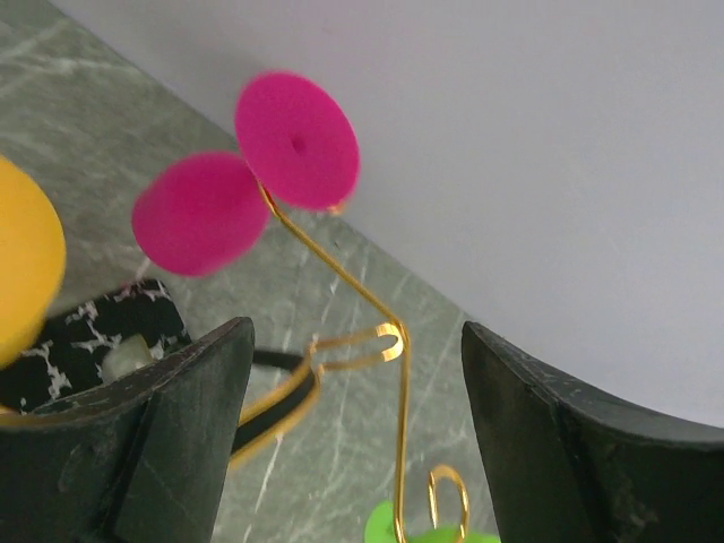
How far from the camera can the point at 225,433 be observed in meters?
0.123

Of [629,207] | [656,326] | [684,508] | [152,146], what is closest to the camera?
[684,508]

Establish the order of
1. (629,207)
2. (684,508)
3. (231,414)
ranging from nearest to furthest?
1. (684,508)
2. (231,414)
3. (629,207)

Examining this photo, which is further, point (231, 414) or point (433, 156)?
point (433, 156)

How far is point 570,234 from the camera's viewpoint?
0.475 m

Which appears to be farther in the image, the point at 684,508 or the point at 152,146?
the point at 152,146

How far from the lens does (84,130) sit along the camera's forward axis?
1.349ft

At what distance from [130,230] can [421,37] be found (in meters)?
0.319

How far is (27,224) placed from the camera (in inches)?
5.84

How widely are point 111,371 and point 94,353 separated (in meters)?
0.022

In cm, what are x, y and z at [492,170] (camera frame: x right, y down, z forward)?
(12.7, -10.0, 42.5)

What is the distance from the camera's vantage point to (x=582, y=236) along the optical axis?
47.3 cm

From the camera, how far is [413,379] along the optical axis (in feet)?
2.220

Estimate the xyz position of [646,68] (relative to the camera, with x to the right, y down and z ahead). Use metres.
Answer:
(0.186, -0.134, 0.284)

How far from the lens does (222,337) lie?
12.3 centimetres

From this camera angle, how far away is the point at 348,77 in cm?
37.9

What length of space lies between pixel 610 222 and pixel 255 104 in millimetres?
373

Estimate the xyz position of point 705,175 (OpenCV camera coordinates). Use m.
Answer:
(0.272, -0.078, 0.345)

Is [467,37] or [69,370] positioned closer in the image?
[467,37]

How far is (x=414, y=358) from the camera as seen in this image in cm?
68.3

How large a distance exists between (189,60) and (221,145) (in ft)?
0.327

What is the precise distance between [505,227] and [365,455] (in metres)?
0.352

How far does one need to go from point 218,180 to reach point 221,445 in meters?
0.187
